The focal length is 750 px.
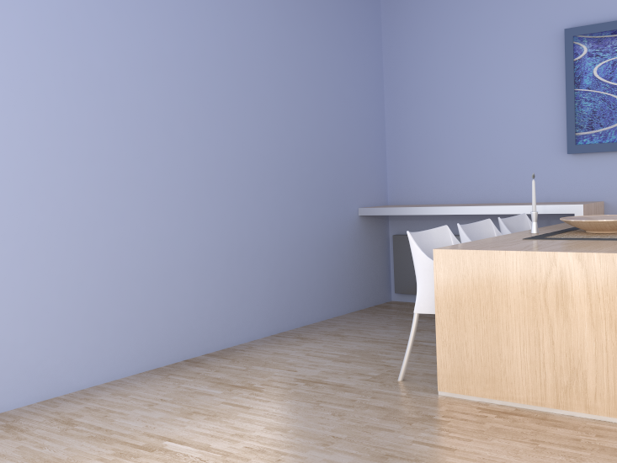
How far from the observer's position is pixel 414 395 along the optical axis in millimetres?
3672

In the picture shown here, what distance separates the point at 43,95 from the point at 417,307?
2225 millimetres

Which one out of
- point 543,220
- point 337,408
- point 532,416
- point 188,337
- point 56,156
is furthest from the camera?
point 543,220

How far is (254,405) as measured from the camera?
3.62 m

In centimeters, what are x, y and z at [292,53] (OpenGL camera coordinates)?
(-12, 130, -545)

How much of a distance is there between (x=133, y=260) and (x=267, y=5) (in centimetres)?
210

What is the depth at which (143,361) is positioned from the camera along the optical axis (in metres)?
4.38

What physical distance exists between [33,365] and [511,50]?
13.4ft

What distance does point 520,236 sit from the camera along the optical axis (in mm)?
4084

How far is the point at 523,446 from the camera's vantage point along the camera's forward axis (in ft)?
9.57

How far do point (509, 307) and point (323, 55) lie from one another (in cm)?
301

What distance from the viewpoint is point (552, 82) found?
5.53 meters

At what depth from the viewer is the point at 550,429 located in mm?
3093

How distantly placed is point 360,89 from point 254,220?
1.69m

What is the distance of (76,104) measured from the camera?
13.2 ft

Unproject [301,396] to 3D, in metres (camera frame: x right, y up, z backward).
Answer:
(-0.03, -0.82, -3.74)

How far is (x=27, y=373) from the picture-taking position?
3796 millimetres

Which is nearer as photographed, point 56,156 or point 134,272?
point 56,156

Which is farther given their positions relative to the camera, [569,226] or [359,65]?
[359,65]

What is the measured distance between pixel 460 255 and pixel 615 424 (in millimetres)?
986

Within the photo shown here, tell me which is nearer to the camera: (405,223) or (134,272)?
(134,272)

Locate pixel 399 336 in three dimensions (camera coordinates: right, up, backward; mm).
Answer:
(617, -710, -5061)

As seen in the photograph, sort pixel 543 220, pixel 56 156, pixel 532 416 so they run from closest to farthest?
pixel 532 416 < pixel 56 156 < pixel 543 220
